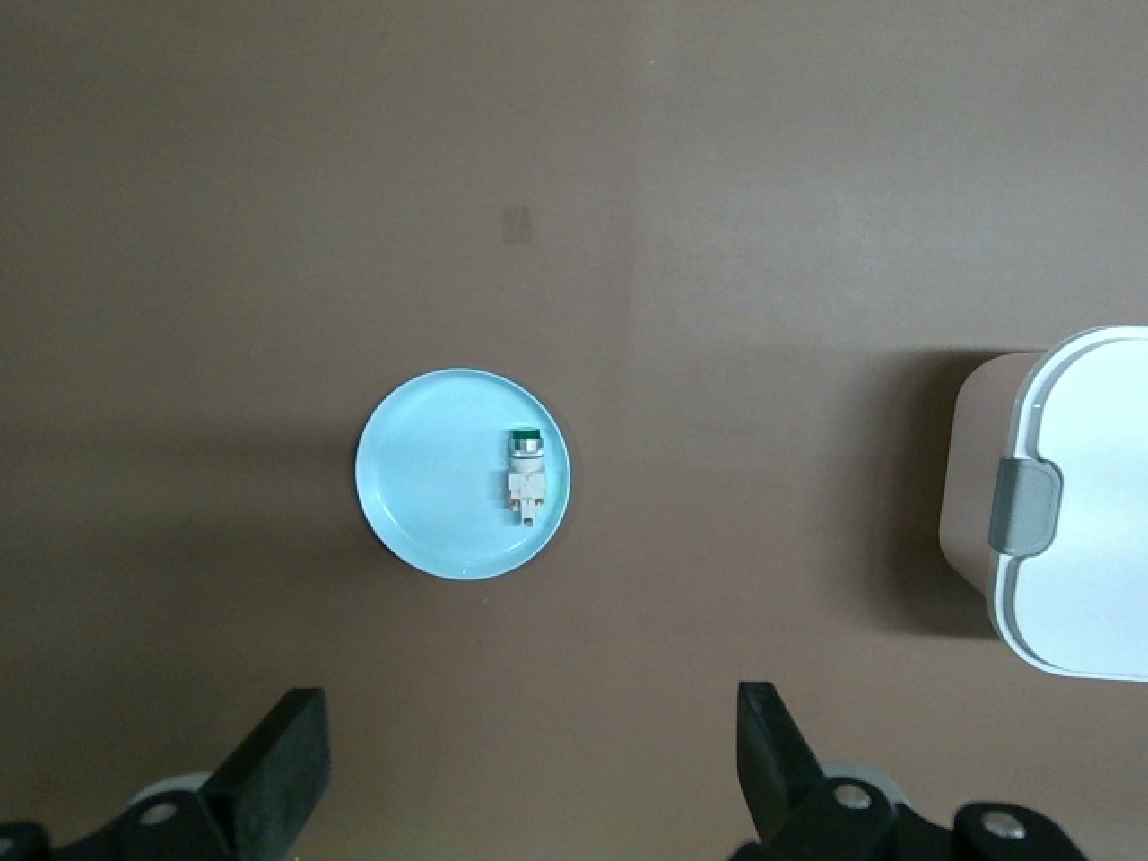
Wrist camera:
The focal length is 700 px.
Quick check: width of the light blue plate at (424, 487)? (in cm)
Probably around 18.6 cm.
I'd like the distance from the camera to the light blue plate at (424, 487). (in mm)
I'd say 612 mm.
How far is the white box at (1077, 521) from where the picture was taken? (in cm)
It's roughly 45.3 cm from the lens.
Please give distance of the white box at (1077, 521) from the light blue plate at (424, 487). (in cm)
About 49.1 cm.
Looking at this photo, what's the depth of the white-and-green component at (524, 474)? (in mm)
580 mm, roughly.
